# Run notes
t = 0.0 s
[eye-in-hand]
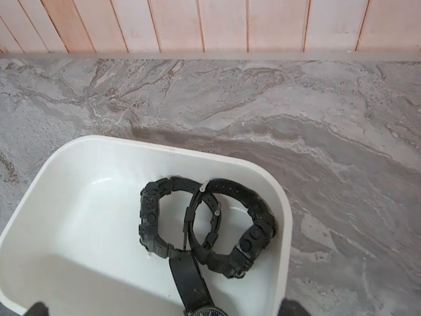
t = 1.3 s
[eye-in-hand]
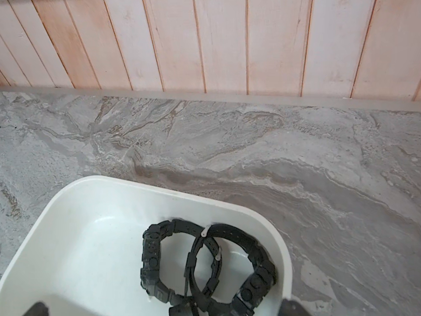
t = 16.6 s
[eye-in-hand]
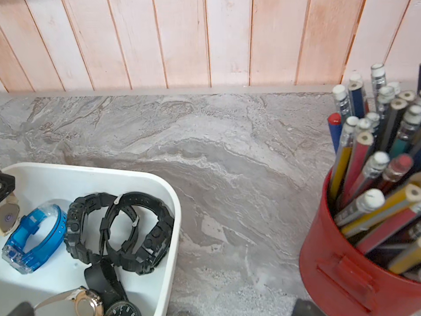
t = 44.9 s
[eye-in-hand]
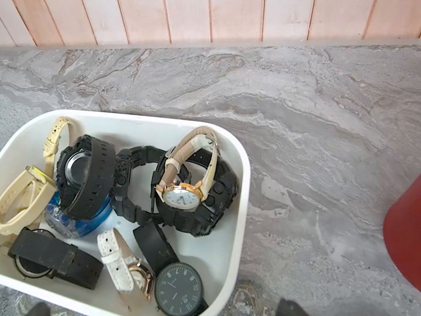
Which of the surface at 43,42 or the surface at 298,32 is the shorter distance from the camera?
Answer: surface at 298,32
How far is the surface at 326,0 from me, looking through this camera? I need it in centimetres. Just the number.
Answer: 40.1
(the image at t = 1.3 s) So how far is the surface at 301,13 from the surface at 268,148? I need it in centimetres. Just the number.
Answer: 15.7
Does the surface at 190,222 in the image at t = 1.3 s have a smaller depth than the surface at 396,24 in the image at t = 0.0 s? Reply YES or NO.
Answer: YES
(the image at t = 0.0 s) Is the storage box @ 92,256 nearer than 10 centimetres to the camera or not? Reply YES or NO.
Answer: NO
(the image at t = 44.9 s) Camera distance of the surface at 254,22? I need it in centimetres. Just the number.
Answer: 43.6
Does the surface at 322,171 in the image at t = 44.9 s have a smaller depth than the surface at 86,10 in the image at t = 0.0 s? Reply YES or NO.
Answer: YES
